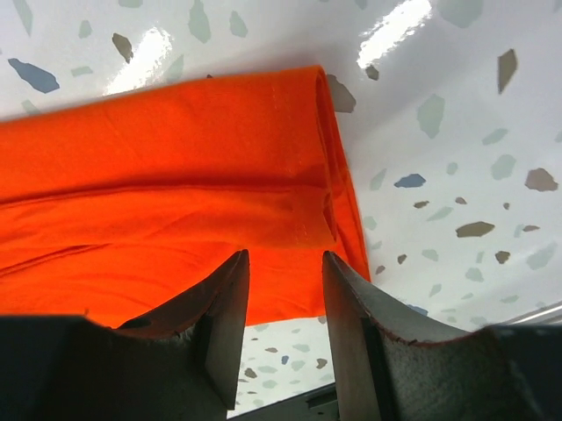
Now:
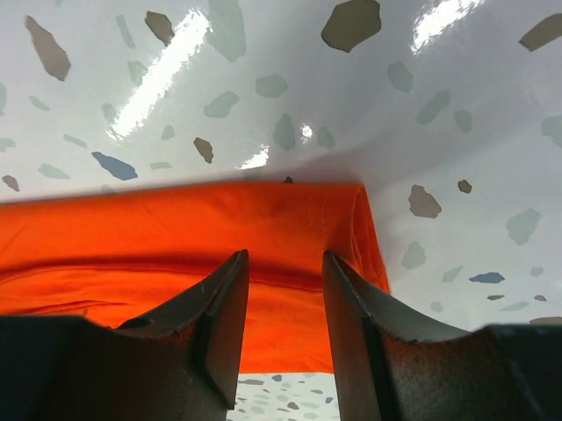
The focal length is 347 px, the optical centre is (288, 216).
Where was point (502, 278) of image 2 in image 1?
[423, 180]
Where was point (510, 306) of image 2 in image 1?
[436, 214]
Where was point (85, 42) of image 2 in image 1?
out of view
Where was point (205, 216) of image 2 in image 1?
[131, 126]
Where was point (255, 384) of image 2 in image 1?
hidden
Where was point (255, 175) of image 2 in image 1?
[177, 76]
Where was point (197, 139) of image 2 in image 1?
[115, 36]
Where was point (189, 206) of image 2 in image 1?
[114, 116]
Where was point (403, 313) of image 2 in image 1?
on the gripper
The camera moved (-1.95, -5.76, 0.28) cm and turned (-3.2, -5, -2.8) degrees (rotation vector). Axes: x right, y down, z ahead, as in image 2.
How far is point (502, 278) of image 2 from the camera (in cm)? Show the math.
Match in image 1: (423, 180)
Lens distortion: small
Without the rotation = (423, 180) rotated by (3.2, 5, 2.8) degrees = (462, 166)
Disparity in y = 166 - 278 = -112 px
Pixels from centre = 166 - 216 = -50 px
Depth = (focal length * move down - pixels from centre * move ahead) / disparity = (347 * (-5.76) - (-50) * 0.28) / (-112) = (-1998.72 - (-14)) / (-112) = -1984.72 / (-112) = 17.7 cm
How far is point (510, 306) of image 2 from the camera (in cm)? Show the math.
Match in image 1: (436, 214)
Lens distortion: small
Without the rotation = (436, 214) rotated by (3.2, 5, 2.8) degrees = (474, 202)
Disparity in y = 202 - 306 = -104 px
Pixels from centre = 202 - 216 = -14 px
Depth = (focal length * move down - pixels from centre * move ahead) / disparity = (347 * (-5.76) - (-14) * 0.28) / (-104) = (-1998.72 - (-3.92)) / (-104) = -1994.8 / (-104) = 19.2 cm
